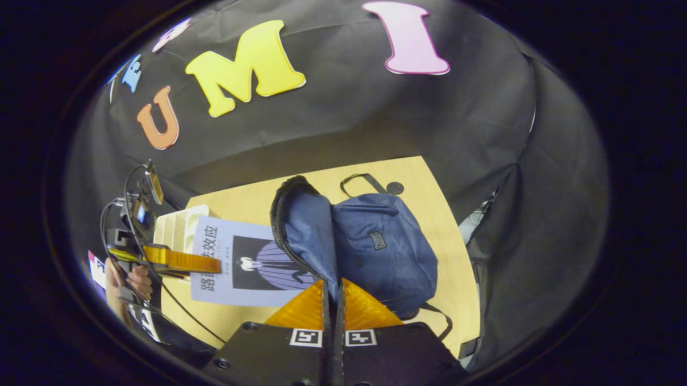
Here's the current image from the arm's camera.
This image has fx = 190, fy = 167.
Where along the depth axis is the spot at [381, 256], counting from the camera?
Approx. 38 centimetres.
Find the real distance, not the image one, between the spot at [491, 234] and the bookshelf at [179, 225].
Approx. 147 centimetres.
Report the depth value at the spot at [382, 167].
Approx. 66 centimetres.
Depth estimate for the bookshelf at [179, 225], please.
Approx. 41 centimetres.
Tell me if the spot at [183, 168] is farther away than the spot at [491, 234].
No.
